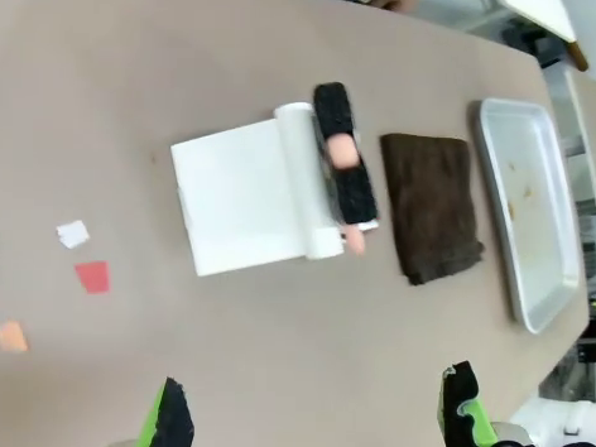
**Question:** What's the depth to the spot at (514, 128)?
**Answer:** Approx. 72.5 centimetres

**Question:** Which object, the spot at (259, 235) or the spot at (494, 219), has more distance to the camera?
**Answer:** The spot at (494, 219)

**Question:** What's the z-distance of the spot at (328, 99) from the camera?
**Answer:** Approx. 24.9 centimetres

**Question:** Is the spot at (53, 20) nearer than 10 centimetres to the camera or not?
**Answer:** No

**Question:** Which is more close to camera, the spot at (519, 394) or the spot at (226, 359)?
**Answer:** The spot at (226, 359)

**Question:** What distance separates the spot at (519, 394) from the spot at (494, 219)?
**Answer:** Approx. 28.3 centimetres

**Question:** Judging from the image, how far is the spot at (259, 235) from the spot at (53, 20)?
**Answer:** Approx. 23.1 centimetres

